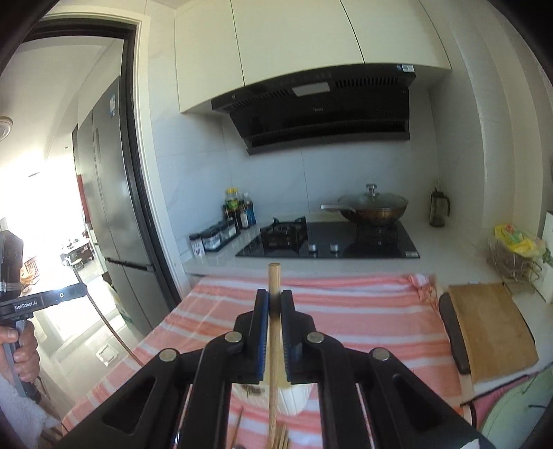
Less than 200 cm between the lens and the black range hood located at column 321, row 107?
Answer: Yes
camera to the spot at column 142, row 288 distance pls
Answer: Approximately 110.9 cm
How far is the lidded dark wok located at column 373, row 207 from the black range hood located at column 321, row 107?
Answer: Approximately 52.2 cm
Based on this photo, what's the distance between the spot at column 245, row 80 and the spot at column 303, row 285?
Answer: Approximately 84.0 cm
